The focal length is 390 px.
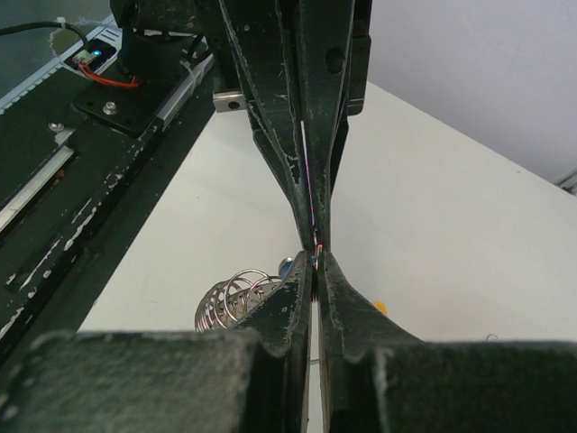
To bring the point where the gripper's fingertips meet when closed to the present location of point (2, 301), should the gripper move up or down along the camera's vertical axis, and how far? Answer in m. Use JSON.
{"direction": "down", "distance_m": 0.045}

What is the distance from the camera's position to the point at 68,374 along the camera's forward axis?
33 mm

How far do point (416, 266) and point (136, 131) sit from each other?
1.161 feet

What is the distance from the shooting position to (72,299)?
324 millimetres

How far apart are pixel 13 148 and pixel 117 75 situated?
13.9 centimetres

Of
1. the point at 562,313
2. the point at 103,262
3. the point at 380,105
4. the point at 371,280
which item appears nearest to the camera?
the point at 103,262

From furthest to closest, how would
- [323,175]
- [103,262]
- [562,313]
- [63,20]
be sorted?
[562,313] → [63,20] → [103,262] → [323,175]

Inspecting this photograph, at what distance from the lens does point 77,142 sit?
389 millimetres

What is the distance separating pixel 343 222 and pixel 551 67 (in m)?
0.499

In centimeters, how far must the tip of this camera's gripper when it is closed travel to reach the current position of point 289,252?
26.4

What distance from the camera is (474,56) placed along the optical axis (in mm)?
651

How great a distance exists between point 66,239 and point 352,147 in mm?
365

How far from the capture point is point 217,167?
0.440 metres

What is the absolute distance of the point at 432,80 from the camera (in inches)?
27.71

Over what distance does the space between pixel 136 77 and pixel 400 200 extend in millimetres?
358

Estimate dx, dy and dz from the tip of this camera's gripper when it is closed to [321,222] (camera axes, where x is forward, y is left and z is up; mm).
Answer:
(13, -4, 15)

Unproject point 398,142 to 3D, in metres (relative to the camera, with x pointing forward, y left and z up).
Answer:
(0.596, -0.172, 0.115)

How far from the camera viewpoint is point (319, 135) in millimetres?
153

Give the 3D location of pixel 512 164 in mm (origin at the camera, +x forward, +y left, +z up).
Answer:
(697, -423, 98)

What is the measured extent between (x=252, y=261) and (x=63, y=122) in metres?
0.228

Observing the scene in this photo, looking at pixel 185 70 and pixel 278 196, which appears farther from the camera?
pixel 185 70

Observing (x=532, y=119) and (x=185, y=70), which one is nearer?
(x=185, y=70)

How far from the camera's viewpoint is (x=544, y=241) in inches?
23.63

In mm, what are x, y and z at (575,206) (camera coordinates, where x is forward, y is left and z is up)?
(702, -556, 20)

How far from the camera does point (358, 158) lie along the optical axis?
1.762 feet

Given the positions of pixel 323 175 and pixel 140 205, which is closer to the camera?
pixel 323 175

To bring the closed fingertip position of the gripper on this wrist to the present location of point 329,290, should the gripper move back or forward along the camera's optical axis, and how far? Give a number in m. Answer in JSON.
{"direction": "back", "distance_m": 0.046}
